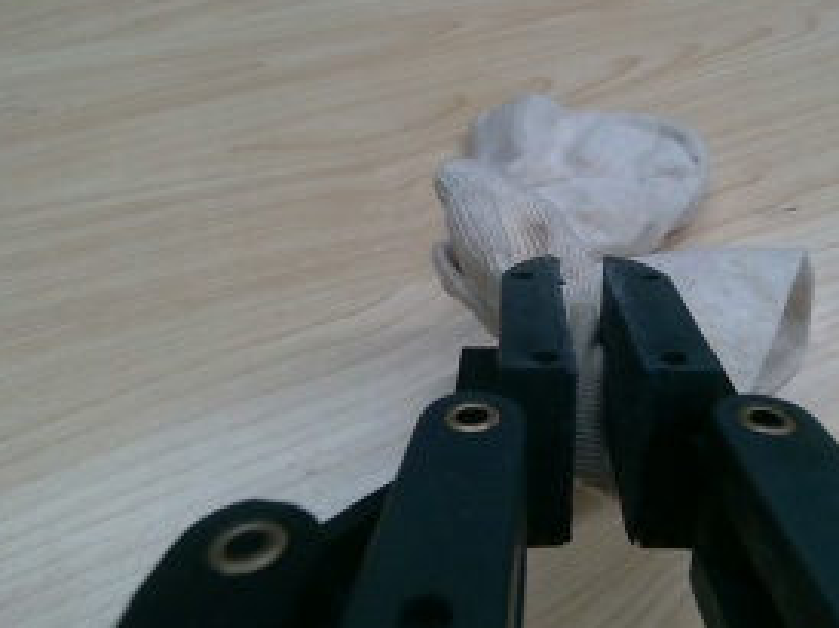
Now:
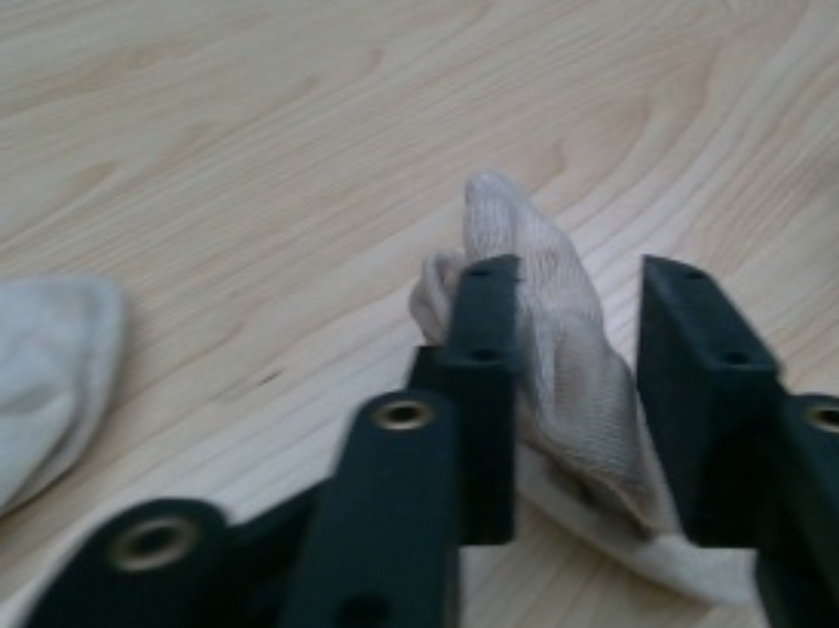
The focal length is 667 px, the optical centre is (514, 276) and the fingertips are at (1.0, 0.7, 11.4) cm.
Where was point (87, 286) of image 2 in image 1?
[668, 125]
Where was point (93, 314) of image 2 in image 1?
[682, 141]
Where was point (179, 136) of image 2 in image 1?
[679, 49]
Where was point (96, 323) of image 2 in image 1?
[689, 146]
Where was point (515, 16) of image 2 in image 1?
out of view
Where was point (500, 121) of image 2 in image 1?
out of view
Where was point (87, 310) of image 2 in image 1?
[678, 139]
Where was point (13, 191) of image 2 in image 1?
[578, 63]
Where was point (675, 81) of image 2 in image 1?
out of view
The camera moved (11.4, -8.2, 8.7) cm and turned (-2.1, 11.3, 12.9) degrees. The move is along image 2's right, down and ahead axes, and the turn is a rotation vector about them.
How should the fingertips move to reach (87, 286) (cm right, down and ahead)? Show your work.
Match in image 1: (668, 125)
Lens distortion: small
Without the rotation = (668, 125) rotated by (2.1, -11.3, -12.9) degrees = (496, 87)
Shift in x = 496 - 87 = 409 px
Pixels from centre = 496 - 514 = -18 px
Depth = (focal length * move right - pixels from centre * move ahead) / shift = (667 * 11.4 - (-18) * 8.7) / 409 = (7603.8 - (-156.6)) / 409 = 7760.4 / 409 = 19.0 cm
Right of the camera = (x - centre x) * depth / focal length = (87 - 514) * 19.0 / 667 = -12.2 cm
Down from the camera = (y - centre y) * depth / focal length = (286 - 276) * 19.0 / 667 = 0.3 cm
From the fingertips = (right, down, depth) - fingertips = (-12.2, 0.3, 19.0) - (1.0, 0.7, 11.4) = (-13.2, -0.4, 7.6) cm
Would the fingertips close on that exact spot? no
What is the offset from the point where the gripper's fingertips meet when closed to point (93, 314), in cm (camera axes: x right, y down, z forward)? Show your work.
Match in image 1: (682, 141)
Lens distortion: small
Without the rotation = (682, 141) rotated by (2.1, -11.3, -12.9) degrees = (513, 100)
Shift in x = 513 - 93 = 420 px
Pixels from centre = 513 - 514 = -1 px
Depth = (focal length * move right - pixels from centre * move ahead) / shift = (667 * 11.4 - (-1) * 8.7) / 420 = (7603.8 - (-8.7)) / 420 = 7612.5 / 420 = 18.1 cm
Right of the camera ≈ -11.6 cm
Down from the camera ≈ 1.0 cm
From the fingertips = (right, down, depth) - fingertips = (-11.6, 1.0, 18.1) - (1.0, 0.7, 11.4) = (-12.6, 0.3, 6.7) cm
Would the fingertips close on that exact spot? no
